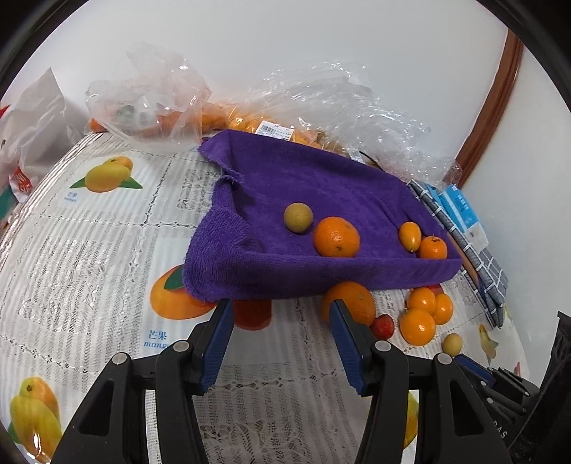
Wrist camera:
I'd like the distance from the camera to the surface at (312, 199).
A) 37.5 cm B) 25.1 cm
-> B)
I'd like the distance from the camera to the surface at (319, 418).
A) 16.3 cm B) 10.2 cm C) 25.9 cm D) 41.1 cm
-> B)
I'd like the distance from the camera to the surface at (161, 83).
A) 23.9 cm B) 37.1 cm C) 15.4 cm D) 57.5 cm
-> C)
